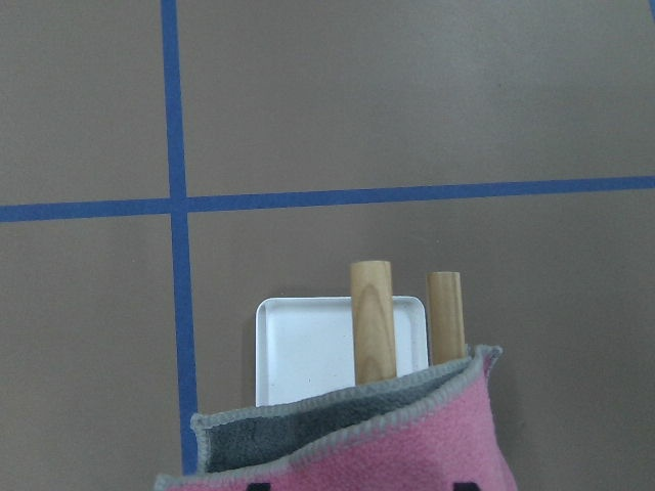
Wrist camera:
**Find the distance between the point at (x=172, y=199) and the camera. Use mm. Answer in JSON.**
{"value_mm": 294}

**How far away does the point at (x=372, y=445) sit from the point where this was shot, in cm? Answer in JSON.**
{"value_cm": 13.4}

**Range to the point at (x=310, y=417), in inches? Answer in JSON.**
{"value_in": 5.9}

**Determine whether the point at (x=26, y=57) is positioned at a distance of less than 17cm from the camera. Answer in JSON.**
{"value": false}

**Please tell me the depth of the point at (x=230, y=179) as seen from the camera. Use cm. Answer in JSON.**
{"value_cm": 30.4}

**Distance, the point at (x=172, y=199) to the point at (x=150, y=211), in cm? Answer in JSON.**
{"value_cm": 1.4}

